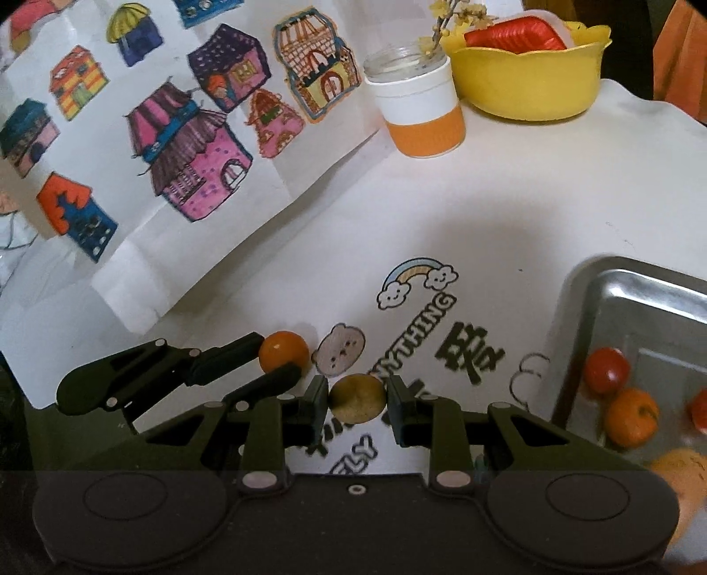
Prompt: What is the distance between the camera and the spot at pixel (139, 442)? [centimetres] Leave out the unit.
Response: 6.0

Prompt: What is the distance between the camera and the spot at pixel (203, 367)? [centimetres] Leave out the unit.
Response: 18.0

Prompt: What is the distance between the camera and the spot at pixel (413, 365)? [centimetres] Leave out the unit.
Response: 19.3

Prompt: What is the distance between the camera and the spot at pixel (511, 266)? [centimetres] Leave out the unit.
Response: 20.4

